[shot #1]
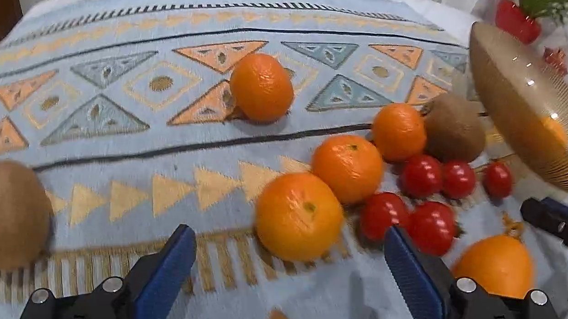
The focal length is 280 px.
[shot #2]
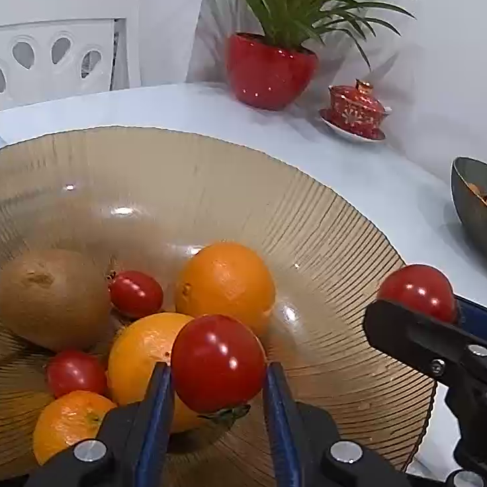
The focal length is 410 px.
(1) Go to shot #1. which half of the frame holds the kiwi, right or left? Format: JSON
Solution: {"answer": "right"}
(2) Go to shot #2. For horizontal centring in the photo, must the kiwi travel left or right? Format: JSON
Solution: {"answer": "right"}
